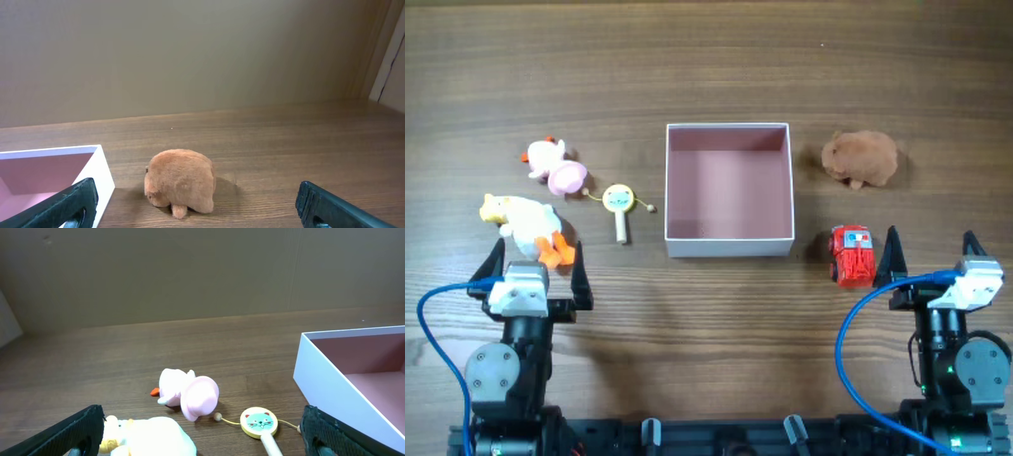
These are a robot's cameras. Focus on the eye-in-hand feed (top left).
### The plush at pixel 180,181 — how far ahead of the fingertips along the approach axis, in m? Return JSON.
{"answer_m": 0.142}

### What lateral offset do the fingertips have to make up to be aligned with the plush at pixel 180,181, in m? Return JSON. Positive means right.
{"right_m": -0.028}

